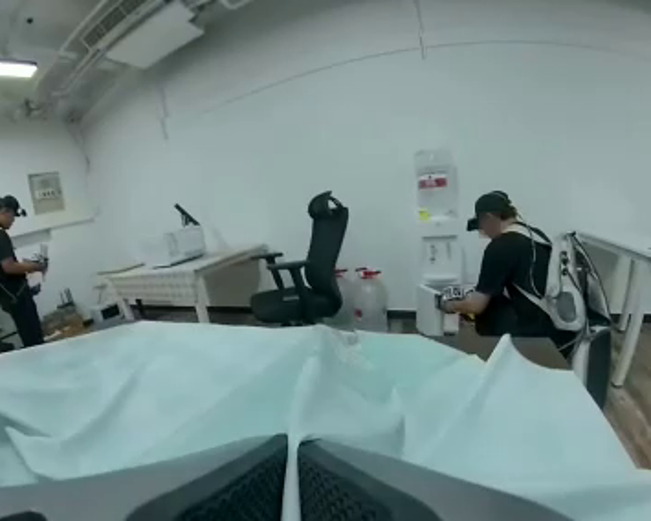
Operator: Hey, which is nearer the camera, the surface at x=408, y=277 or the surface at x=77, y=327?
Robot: The surface at x=408, y=277
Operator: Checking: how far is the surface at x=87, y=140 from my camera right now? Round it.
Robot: ~10 feet
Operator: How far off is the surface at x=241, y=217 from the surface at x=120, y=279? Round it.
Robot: ~4 feet
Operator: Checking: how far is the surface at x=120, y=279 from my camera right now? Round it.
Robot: ~6 feet
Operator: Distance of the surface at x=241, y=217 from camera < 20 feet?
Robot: Yes
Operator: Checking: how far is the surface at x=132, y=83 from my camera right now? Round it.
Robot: ~9 feet
